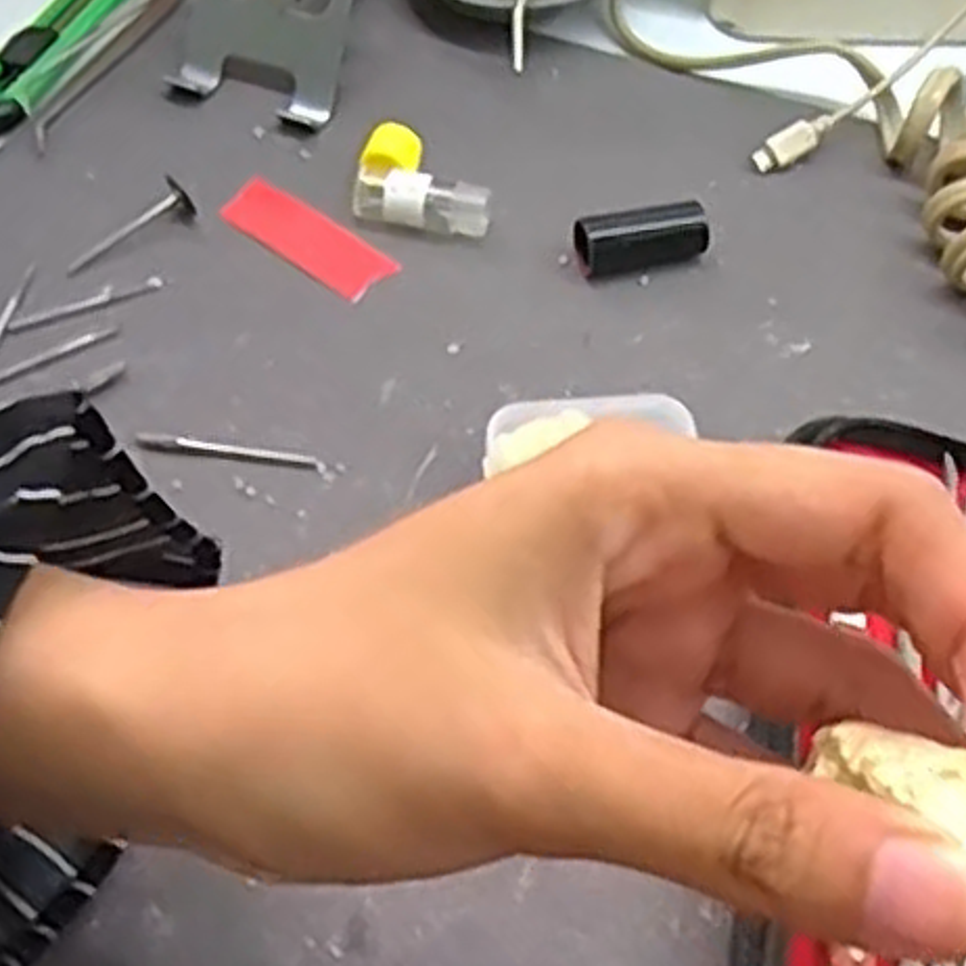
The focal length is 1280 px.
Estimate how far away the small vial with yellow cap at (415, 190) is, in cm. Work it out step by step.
Edge pixels: (356, 167), (490, 194)
Actual span: about 4.5 cm
Span in pixels = sqrt((490 - 356)^2 + (194 - 167)^2) = 137 px
Depth = focal length * actual span / span in pixels = 1280 * 4.5 / 137 = 42.0 cm
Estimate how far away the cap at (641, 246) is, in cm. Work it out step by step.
Edge pixels: (574, 252), (710, 229)
Actual span: about 4.3 cm
Span in pixels = sqrt((710 - 574)^2 + (252 - 229)^2) = 138 px
Depth = focal length * actual span / span in pixels = 1280 * 4.3 / 138 = 39.9 cm
